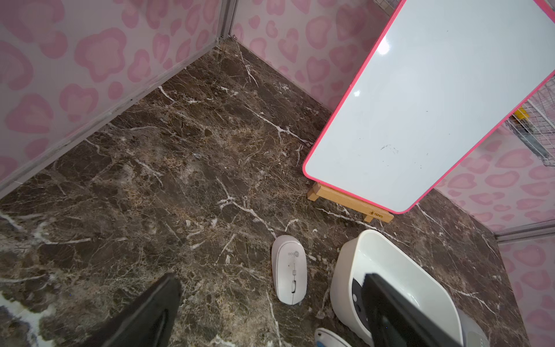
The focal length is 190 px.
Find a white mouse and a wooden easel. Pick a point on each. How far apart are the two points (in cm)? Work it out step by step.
White mouse: at (288, 251), depth ≈ 31.6 cm
Wooden easel: at (373, 212), depth ≈ 40.1 cm
Offset across the image ≈ 18.8 cm
Depth offset = 40.1 - 31.6 = 8.5 cm
Straight-line distance = √(offset across the image² + depth offset²) = √(18.8² + 8.5²) = 20.6 cm
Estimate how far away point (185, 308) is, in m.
0.256
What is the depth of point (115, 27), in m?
0.306
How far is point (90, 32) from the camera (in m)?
0.277
